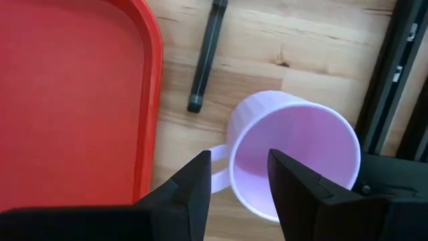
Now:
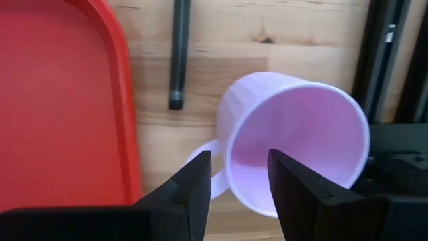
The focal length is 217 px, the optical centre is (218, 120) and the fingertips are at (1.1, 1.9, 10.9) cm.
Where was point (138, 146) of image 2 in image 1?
[155, 140]
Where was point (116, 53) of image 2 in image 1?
[152, 55]
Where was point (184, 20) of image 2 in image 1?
[214, 36]
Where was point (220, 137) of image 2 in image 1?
[228, 142]
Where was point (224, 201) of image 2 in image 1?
[228, 205]
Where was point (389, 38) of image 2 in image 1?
[396, 78]
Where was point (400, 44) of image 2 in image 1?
[406, 85]
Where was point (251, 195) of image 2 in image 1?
[254, 200]
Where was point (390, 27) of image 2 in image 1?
[397, 68]
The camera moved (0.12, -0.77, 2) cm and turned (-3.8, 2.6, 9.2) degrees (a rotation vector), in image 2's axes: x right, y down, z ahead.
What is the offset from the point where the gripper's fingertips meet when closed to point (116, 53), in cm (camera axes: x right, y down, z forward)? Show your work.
Match in image 1: (152, 55)
Lens distortion: small, but the parallax is too slight for a reliable depth
Depth ~ 15.7 cm
Right of the camera = (x - centre x) * depth / focal length = (116 - 218) * 15.7 / 217 = -7.4 cm
Down from the camera = (y - centre y) * depth / focal length = (53 - 120) * 15.7 / 217 = -4.8 cm
Offset = (right, down, depth) - fingertips = (-7.4, -4.8, 15.7) - (1.1, 1.9, 10.9) = (-8.5, -6.7, 4.8) cm
Would the fingertips close on that exact spot? no
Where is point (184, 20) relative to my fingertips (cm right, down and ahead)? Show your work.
Match in image 1: (214, 36)
Lens distortion: small
Without the rotation = (214, 36) rotated by (3.8, -2.6, -9.2) degrees = (189, 21)
Shift in x = 189 - 184 = 5 px, too small to triangulate
Depth ~ 16.3 cm
Right of the camera = (x - centre x) * depth / focal length = (184 - 218) * 16.3 / 217 = -2.6 cm
Down from the camera = (y - centre y) * depth / focal length = (20 - 120) * 16.3 / 217 = -7.5 cm
Offset = (right, down, depth) - fingertips = (-2.6, -7.5, 16.3) - (1.1, 1.9, 10.9) = (-3.7, -9.4, 5.4) cm
Would the fingertips close on that exact spot? no
